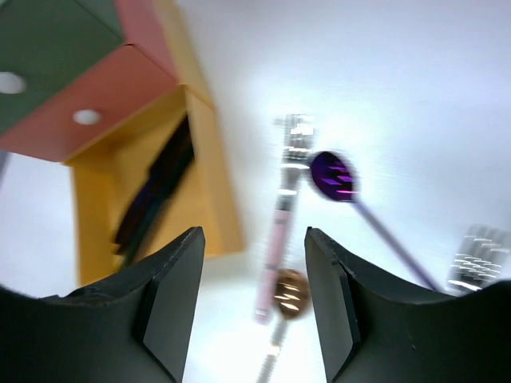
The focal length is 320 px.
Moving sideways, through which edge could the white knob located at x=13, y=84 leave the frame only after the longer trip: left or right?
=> right
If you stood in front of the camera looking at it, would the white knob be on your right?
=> yes
